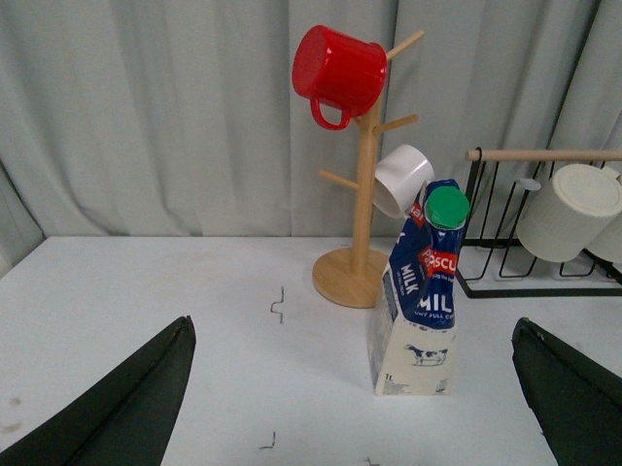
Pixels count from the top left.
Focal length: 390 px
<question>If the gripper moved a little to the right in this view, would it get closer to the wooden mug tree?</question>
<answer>yes</answer>
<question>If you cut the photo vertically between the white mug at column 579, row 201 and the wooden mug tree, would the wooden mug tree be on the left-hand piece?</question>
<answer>yes</answer>
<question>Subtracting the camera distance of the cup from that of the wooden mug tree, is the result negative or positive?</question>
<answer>positive</answer>
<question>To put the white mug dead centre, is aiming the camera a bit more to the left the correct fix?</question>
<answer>no</answer>
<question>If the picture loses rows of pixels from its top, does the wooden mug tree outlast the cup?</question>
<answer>yes</answer>
